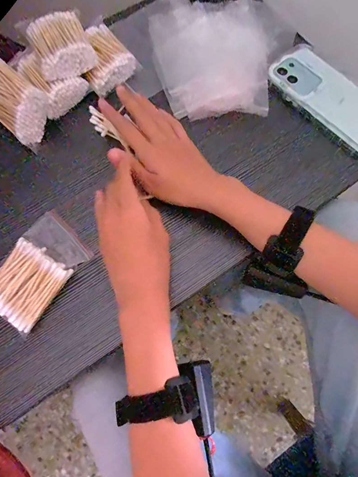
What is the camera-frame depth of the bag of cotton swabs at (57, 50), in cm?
31.9
